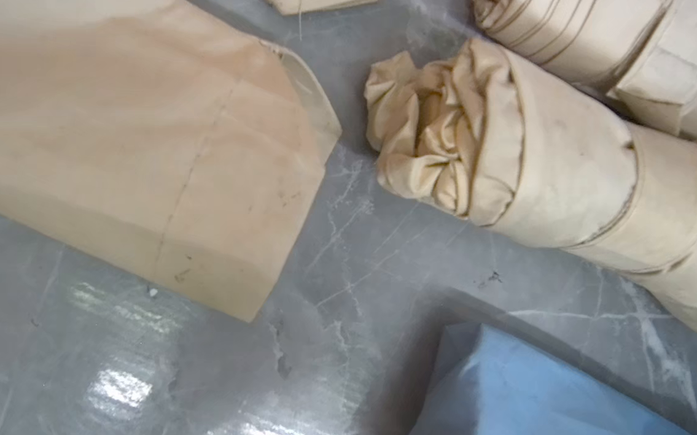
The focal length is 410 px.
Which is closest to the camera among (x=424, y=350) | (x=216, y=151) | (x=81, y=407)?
(x=216, y=151)

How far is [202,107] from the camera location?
0.357 feet

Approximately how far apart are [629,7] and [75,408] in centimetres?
21.3

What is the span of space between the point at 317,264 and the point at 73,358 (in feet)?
0.294

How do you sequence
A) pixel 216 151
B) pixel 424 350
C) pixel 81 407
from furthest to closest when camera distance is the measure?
pixel 424 350 → pixel 81 407 → pixel 216 151

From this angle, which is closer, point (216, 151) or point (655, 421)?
point (216, 151)

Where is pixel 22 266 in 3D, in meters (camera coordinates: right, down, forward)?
(-0.109, 0.015, 0.125)

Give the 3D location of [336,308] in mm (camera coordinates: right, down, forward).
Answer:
(-5, 32, 152)

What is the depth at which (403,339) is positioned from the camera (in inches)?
6.23

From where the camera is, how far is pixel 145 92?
0.107 m

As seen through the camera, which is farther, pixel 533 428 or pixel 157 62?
pixel 533 428

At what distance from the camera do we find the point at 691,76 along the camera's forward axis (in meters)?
0.148

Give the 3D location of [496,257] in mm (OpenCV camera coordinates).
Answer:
(57, 15, 169)

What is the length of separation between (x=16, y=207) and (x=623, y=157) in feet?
0.550

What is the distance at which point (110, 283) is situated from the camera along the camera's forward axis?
132mm

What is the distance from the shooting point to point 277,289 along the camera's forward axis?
147 millimetres

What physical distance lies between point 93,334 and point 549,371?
158 mm

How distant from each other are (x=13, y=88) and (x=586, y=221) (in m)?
0.162

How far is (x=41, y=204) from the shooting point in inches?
3.97

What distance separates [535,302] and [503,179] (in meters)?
0.077

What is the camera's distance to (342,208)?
154 mm

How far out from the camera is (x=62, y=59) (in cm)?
10.7

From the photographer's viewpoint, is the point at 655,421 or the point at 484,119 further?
the point at 655,421
